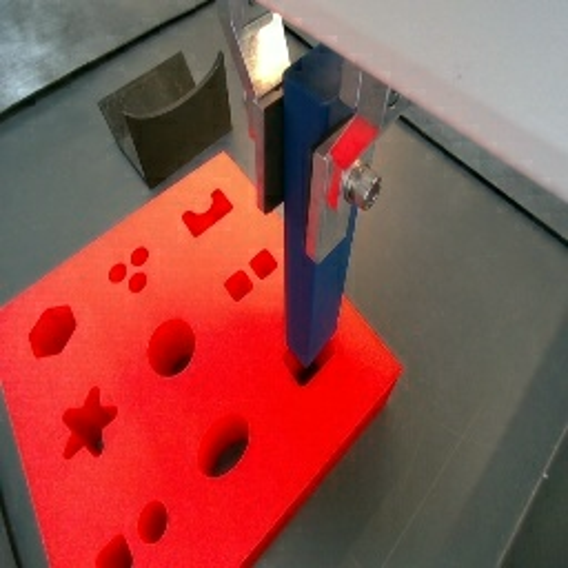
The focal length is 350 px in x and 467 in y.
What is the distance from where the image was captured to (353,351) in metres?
0.25

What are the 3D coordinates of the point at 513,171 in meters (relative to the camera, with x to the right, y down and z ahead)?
(0.258, -0.094, 0.376)

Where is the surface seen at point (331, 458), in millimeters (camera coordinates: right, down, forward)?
(36, 84, 227)

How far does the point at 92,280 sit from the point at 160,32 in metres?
0.40

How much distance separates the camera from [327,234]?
0.423 feet

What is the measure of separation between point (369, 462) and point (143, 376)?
0.579 feet

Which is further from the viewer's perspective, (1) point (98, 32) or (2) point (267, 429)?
(1) point (98, 32)

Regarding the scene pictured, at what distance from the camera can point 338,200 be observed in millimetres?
112

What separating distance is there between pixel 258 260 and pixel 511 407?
0.743 feet

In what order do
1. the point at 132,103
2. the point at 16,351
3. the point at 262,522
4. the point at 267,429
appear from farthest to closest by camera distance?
1. the point at 132,103
2. the point at 16,351
3. the point at 267,429
4. the point at 262,522

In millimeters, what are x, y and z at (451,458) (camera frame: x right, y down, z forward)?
(134, 100, 266)

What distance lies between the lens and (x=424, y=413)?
28.1 cm

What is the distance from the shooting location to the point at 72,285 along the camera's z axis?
28.3 cm

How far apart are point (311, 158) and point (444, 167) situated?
341 millimetres

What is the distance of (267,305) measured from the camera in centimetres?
27.0

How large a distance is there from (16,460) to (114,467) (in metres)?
0.12

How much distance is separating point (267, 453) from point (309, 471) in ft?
0.09

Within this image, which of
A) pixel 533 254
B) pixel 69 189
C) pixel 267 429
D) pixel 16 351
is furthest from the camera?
pixel 69 189

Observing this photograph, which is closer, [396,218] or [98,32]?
[396,218]

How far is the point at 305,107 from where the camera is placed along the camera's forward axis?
11.6 cm

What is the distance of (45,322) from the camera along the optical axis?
0.28 metres

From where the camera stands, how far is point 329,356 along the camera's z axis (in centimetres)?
26.4
